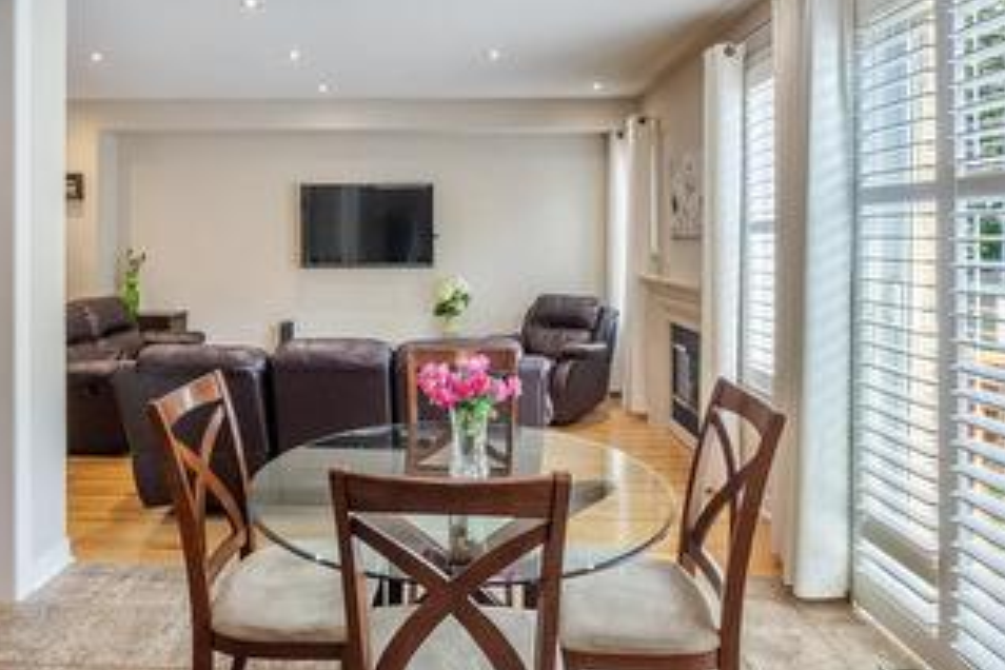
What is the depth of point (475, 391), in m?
2.199
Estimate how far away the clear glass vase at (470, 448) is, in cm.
232.3
